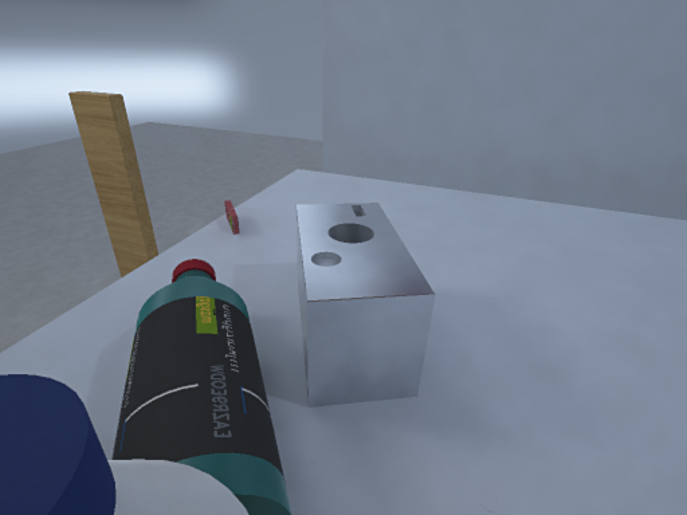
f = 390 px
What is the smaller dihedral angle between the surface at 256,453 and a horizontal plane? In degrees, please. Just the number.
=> 46
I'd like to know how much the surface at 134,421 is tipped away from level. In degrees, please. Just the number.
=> 38
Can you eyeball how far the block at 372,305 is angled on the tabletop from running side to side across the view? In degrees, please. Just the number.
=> 81
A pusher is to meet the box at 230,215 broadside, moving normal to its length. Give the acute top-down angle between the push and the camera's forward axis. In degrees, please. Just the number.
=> 67
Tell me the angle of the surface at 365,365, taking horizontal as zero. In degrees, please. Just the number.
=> 90
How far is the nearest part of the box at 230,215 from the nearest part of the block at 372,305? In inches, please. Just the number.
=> 5
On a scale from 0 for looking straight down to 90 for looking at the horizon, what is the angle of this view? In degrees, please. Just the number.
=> 61
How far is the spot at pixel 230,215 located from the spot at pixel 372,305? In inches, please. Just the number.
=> 11
